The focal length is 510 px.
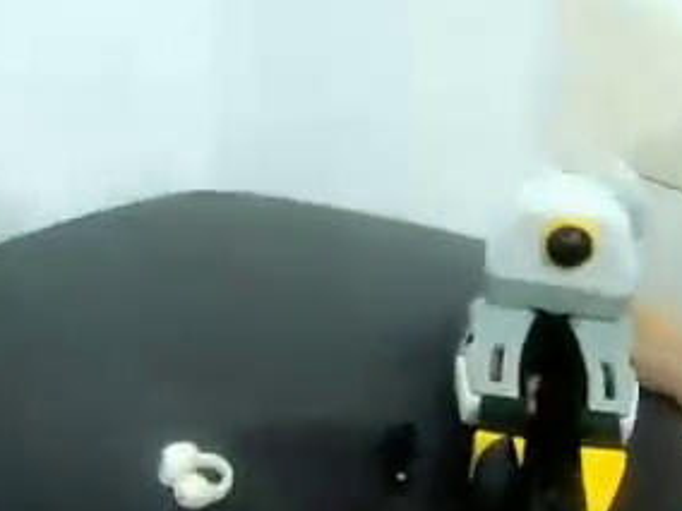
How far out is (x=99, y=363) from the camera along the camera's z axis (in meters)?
0.265

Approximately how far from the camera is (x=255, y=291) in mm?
395

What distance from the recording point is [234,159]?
0.829m

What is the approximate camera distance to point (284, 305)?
14.54 inches

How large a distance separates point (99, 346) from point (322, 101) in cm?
55.6

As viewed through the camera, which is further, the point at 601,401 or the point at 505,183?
the point at 505,183

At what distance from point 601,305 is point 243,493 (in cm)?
19.1

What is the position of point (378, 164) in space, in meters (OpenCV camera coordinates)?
(0.053, -0.135, 0.737)

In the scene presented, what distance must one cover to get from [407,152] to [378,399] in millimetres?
516

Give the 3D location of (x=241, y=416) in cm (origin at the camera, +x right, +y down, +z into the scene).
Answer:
(-4.8, 7.6, 23.2)

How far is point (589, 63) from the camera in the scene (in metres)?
0.584

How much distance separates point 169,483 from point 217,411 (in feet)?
0.200

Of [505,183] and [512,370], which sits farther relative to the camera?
[505,183]

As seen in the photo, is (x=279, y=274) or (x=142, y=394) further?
(x=279, y=274)

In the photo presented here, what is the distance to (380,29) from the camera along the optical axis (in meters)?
0.684

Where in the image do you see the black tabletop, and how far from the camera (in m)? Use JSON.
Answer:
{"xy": [44, 382], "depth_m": 0.240}

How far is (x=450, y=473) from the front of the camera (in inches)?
8.02

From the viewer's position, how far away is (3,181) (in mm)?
516
